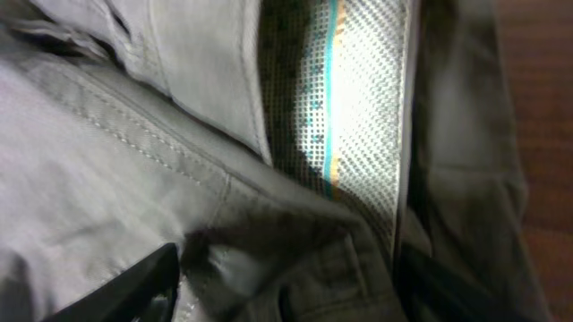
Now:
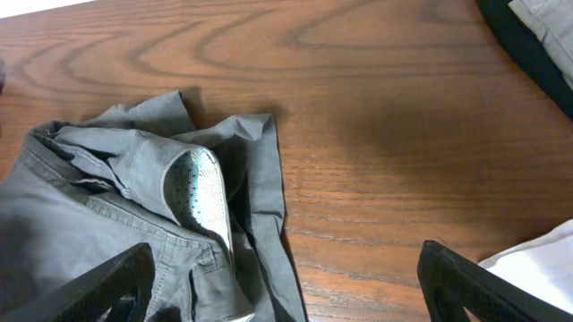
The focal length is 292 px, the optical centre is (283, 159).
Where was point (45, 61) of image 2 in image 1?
out of view
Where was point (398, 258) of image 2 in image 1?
out of view
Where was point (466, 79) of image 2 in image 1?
out of view
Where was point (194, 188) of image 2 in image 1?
[319, 69]
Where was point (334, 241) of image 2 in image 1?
out of view
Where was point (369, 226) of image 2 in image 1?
out of view
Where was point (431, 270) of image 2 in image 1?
on the gripper
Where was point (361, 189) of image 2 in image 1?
out of view
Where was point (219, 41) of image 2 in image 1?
out of view
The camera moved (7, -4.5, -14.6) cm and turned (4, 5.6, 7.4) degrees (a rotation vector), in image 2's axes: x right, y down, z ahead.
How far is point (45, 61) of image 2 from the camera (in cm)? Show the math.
Match in image 1: out of view, so can't triangulate
Depth by eye ~ 39.7 cm
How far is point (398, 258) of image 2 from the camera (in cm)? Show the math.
Match in image 1: out of view, so can't triangulate
Depth by eye ~ 22.2 cm
